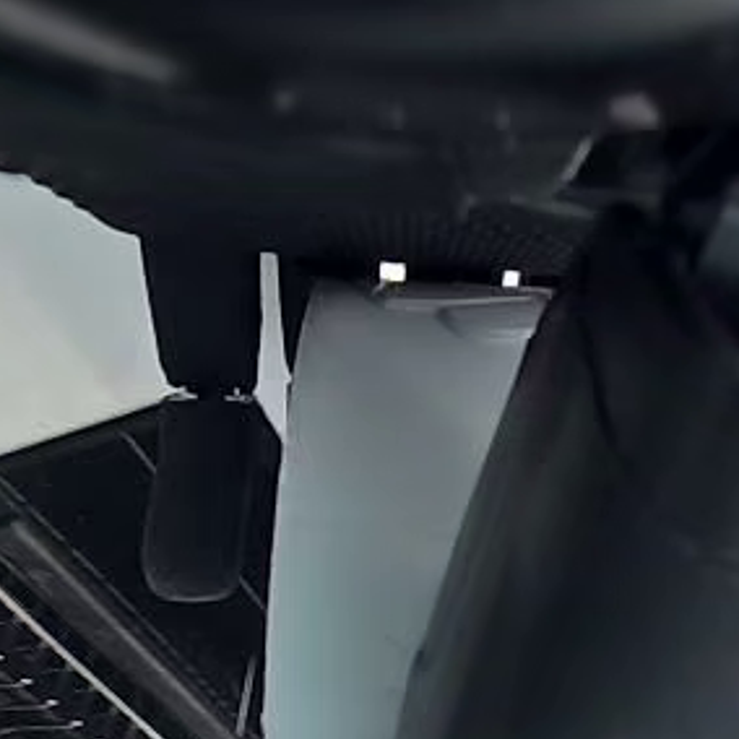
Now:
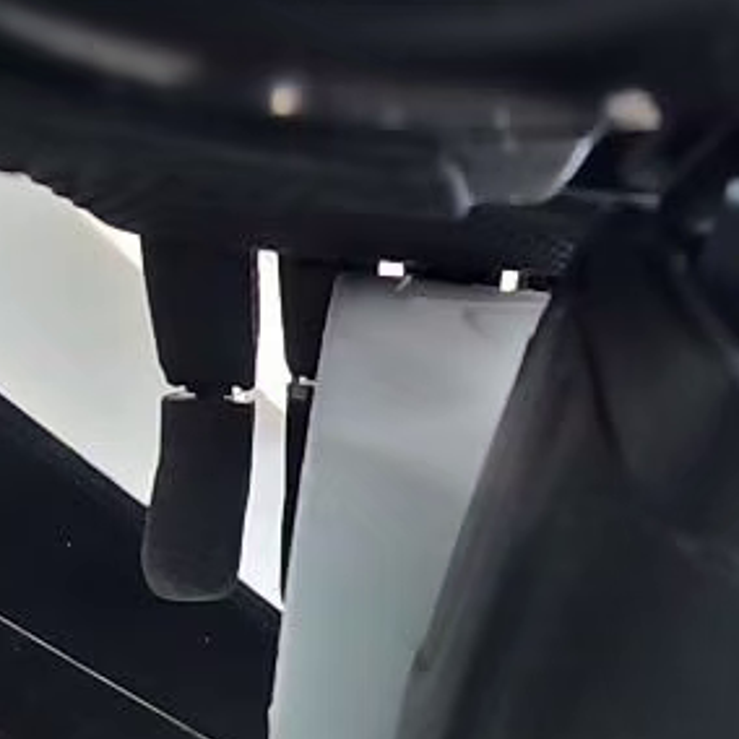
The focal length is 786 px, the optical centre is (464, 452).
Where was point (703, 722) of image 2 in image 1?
on the gripper
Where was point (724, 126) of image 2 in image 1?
on the gripper
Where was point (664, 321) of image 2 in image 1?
on the gripper
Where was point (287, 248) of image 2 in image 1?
on the gripper
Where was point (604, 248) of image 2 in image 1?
on the gripper
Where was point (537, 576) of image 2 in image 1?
on the gripper
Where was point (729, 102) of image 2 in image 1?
on the gripper
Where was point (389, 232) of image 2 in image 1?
on the gripper
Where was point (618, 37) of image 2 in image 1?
on the gripper
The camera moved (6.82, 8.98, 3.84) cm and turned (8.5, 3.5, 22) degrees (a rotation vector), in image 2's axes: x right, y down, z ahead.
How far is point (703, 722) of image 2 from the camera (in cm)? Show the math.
In image 1: it moves with the camera, so can't triangulate
Estimated depth ≈ 5.5 cm
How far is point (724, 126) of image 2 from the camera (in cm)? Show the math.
In image 1: it moves with the camera, so can't triangulate
Estimated depth ≈ 5.1 cm
